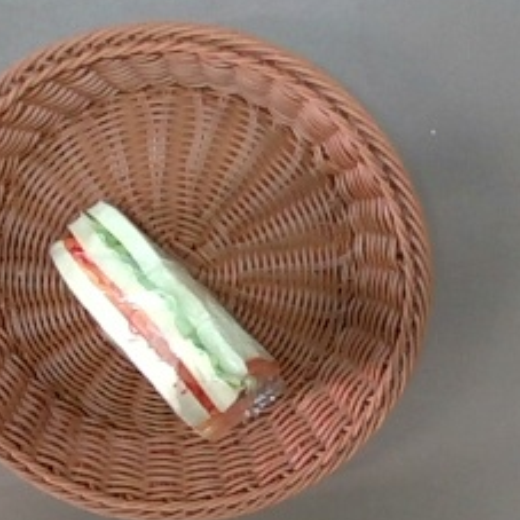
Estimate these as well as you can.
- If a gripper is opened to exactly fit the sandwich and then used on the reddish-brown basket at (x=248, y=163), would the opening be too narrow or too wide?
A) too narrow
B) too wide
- A
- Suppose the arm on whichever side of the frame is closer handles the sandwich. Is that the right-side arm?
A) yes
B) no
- B
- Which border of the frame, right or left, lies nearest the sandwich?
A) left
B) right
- A
